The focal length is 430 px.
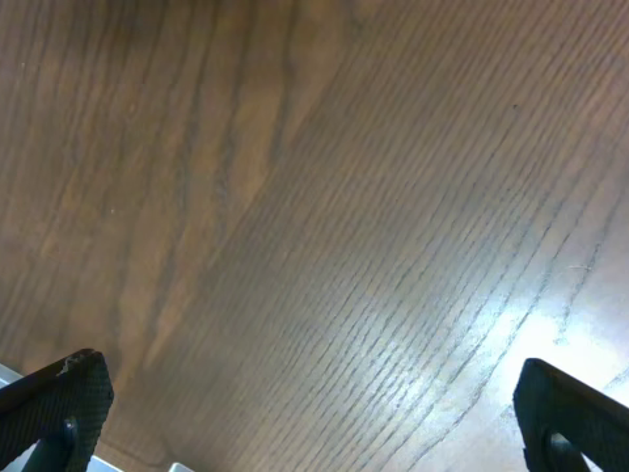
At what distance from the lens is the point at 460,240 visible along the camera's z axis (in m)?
0.211

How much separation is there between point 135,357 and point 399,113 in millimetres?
198

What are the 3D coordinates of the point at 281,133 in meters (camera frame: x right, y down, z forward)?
(-0.016, -0.050, 0.206)

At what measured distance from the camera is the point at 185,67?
0.202 meters

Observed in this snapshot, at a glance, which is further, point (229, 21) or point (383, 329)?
point (383, 329)

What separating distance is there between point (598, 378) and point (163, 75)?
270 mm

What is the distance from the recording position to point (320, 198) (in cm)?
21.2

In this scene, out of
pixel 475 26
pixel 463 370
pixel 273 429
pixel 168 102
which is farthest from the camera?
pixel 273 429

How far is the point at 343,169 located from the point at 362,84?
0.040 metres

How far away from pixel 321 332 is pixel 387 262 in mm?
52

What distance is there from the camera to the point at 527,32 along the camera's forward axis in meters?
0.185

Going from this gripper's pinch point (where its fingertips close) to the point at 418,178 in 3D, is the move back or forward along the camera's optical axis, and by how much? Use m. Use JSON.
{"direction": "forward", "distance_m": 0.111}

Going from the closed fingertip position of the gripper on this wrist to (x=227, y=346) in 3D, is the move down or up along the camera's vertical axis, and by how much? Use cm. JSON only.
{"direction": "down", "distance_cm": 2.8}

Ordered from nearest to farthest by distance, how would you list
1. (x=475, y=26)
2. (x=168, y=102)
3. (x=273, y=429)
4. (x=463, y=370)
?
(x=475, y=26) < (x=168, y=102) < (x=463, y=370) < (x=273, y=429)

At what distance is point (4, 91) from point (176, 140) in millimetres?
94

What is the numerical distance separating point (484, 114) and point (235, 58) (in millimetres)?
119

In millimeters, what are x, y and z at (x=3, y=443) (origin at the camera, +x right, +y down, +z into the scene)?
(-48, 32, 64)

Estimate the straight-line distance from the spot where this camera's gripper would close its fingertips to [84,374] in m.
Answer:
0.046

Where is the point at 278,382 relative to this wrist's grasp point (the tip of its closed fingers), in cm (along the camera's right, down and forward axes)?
(-1.9, 4.8, 14.6)

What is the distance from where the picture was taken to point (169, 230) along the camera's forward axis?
224 millimetres

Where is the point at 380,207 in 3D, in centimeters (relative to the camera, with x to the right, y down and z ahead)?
(3.3, -1.4, 21.1)

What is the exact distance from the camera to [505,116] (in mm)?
195

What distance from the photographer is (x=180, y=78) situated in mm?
203

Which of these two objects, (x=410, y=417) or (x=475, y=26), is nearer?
(x=475, y=26)

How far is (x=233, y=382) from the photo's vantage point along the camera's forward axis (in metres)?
0.243

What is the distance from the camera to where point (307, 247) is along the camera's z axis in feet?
0.719

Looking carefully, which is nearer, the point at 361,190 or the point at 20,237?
the point at 361,190
